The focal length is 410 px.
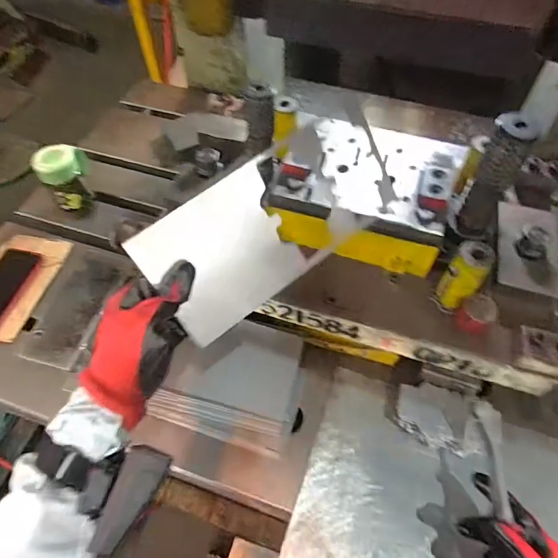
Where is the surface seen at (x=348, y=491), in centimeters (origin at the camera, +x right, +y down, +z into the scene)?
(9.0, 27.6, 54.1)

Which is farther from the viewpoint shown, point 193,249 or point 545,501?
point 545,501

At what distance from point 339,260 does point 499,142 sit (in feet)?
0.77

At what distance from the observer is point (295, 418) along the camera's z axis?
59.4 cm

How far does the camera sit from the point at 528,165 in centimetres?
63.1

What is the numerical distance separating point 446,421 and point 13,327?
66.8 centimetres

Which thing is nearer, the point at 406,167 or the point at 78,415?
the point at 78,415

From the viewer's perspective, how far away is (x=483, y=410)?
480 mm

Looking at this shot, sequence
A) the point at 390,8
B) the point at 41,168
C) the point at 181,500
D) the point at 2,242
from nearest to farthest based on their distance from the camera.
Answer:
the point at 390,8
the point at 41,168
the point at 2,242
the point at 181,500

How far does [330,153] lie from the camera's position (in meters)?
0.58

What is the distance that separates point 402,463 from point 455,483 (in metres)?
0.07

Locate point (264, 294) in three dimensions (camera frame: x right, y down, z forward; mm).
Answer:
(-14, 15, 403)

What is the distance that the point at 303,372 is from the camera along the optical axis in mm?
608

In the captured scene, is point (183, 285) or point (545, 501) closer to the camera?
point (183, 285)

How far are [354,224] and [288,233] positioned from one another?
0.15 m

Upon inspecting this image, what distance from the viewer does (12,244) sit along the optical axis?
2.529ft

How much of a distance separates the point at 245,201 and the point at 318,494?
39.4cm

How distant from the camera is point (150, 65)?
3.990 ft

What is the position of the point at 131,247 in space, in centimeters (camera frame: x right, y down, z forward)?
(-12.1, -2.6, 34.2)

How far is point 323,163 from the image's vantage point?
1.873ft

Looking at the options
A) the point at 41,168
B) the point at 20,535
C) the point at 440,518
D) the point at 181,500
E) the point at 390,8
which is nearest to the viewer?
the point at 20,535

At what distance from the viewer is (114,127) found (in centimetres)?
97.6

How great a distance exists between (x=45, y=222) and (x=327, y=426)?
2.132 ft
